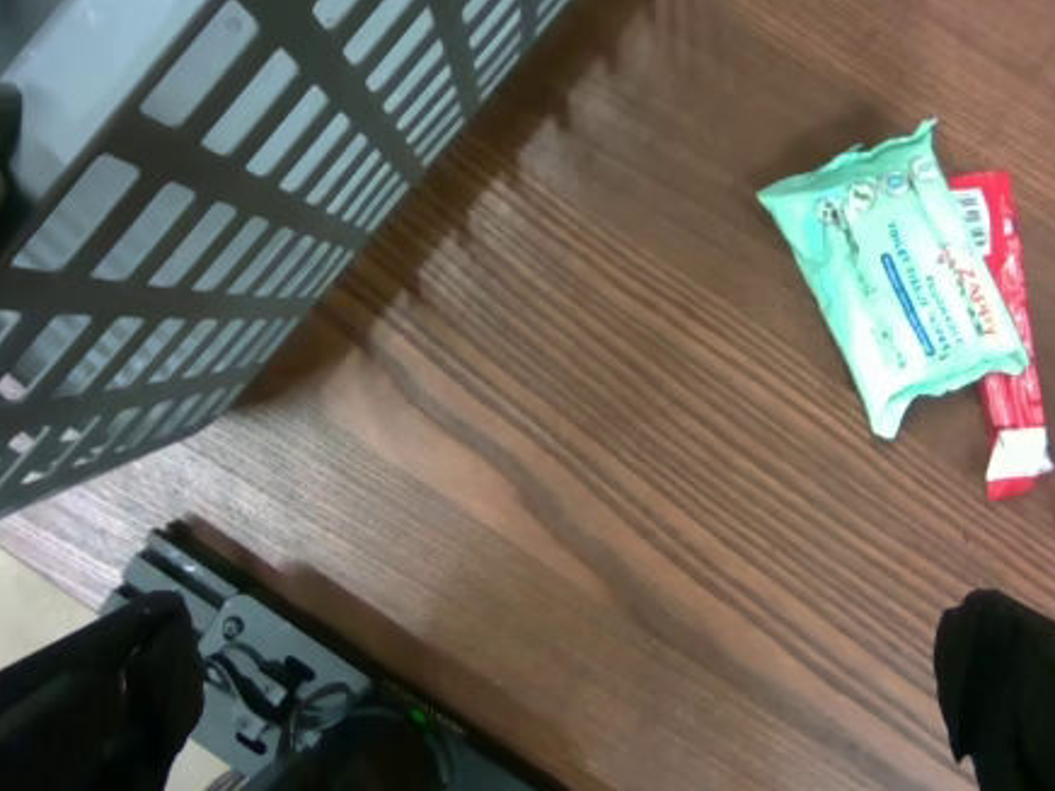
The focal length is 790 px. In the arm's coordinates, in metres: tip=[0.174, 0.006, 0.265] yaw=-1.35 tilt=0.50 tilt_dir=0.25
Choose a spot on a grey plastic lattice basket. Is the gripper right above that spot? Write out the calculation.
Grey plastic lattice basket: at (54, 305)
Going straight down, the gripper lands at: (586, 451)
Gap right in the image ≈ -0.107 m
Gap up in the image ≈ 0.045 m
Image right, in the arm's axes = (cos(yaw), sin(yaw)) = (cos(-1.35), sin(-1.35)) = (0.219, -0.976)
Image up, in the arm's axes = (-sin(yaw), cos(yaw)) = (0.976, 0.219)
Move = gap right · image right + gap up · image up = -0.107 · (0.219, -0.976) + 0.045 · (0.976, 0.219) = (0.020, 0.114) m
Goal = tip + move = (0.174, 0.006) + (0.020, 0.114) = (0.194, 0.120) m
Length of the move = √(0.020² + 0.114²) = 0.116 m
Lined up (within 0.02 m)? 0.116 ≥ 0.02, so no
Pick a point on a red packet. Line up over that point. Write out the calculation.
Red packet: at (983, 189)
Going straight down, the gripper lands at: (586, 451)
Gap right in the image ≈ 0.186 m
Gap up in the image ≈ 0.126 m
Image right, in the arm's axes = (cos(yaw), sin(yaw)) = (cos(-1.35), sin(-1.35)) = (0.219, -0.976)
Image up, in the arm's axes = (-sin(yaw), cos(yaw)) = (0.976, 0.219)
Move = gap right · image right + gap up · image up = 0.186 · (0.219, -0.976) + 0.126 · (0.976, 0.219) = (0.164, -0.154) m
Goal = tip + move = (0.174, 0.006) + (0.164, -0.154) = (0.338, -0.148) m
Length of the move = √(0.164² + (-0.154)²) = 0.225 m
Lined up already (within 0.02 m)? 0.225 ≥ 0.02, so no
